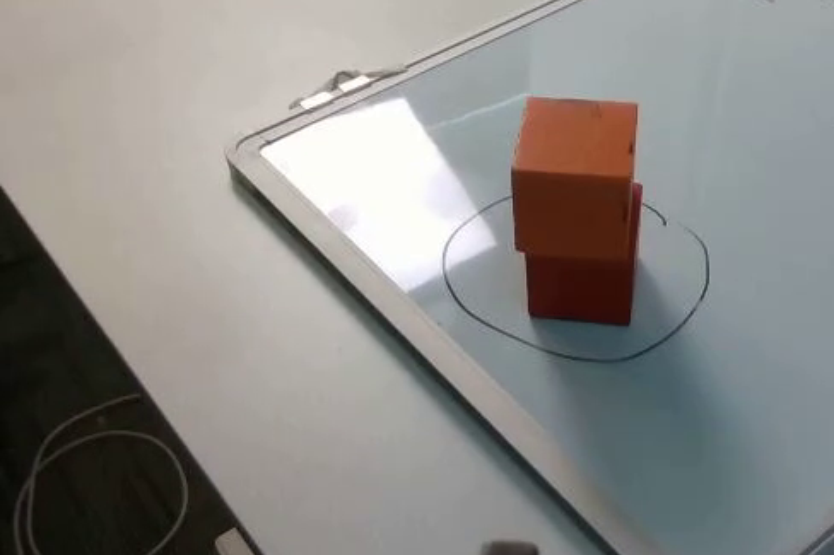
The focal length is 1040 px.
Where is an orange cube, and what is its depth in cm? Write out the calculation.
Location: (575, 146)
Opposite edges: (567, 256), (577, 99)
Apparent size = √((577 - 567)² + (256 - 99)²) = 157 px
True size ≈ 6.9 cm
Distance = focal length × true size / apparent size = 1040 × 6.9 / 157 = 45.7 cm
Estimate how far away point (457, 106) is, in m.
0.63
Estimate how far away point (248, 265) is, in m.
0.55
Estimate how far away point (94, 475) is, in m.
1.46
